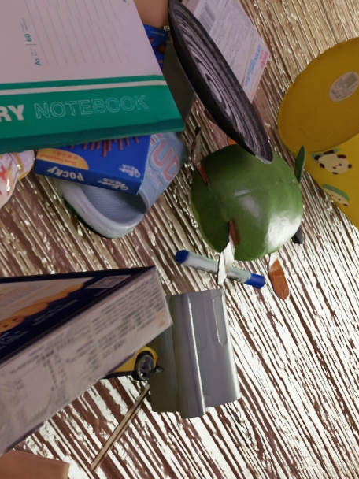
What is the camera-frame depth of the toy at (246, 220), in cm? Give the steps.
Edges: (277, 154), (277, 296)
Actual span across the view ≈ 15.2 cm
Span in the image = 296 - 154 = 142 px
Focal length ≈ 720 px
Distance from the camera = focal length * actual span / span in the image = 720 * 15.2 / 142 = 77.1 cm
